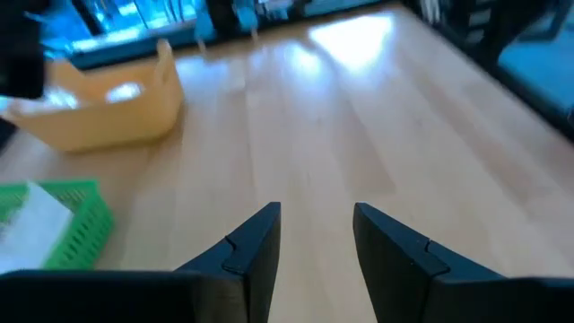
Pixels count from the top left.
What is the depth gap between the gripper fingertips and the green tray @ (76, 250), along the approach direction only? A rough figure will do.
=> 12 centimeters
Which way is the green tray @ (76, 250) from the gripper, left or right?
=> left
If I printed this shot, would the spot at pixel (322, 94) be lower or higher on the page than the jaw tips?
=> higher
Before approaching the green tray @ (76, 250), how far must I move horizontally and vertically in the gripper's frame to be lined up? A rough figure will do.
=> 20 centimeters to the left, then 11 centimeters down
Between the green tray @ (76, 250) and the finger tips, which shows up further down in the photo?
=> the green tray @ (76, 250)
